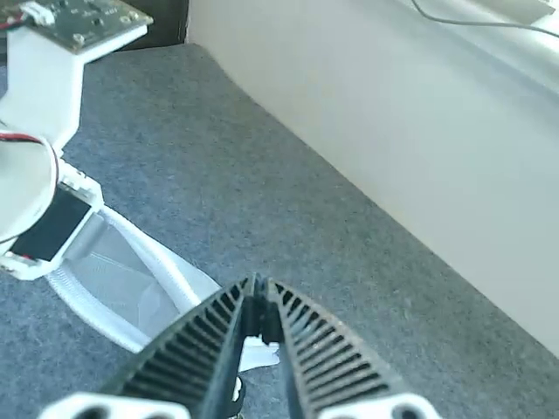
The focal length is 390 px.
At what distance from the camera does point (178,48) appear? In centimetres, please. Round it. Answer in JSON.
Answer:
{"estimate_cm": 71}
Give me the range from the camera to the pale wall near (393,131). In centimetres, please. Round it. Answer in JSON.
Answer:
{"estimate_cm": 50}
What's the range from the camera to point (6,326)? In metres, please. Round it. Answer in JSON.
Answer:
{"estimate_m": 0.32}
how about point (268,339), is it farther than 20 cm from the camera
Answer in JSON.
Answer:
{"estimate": false}
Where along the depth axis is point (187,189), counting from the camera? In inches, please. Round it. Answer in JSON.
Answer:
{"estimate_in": 19}
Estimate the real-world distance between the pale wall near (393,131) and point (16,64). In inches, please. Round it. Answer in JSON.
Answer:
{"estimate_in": 17}
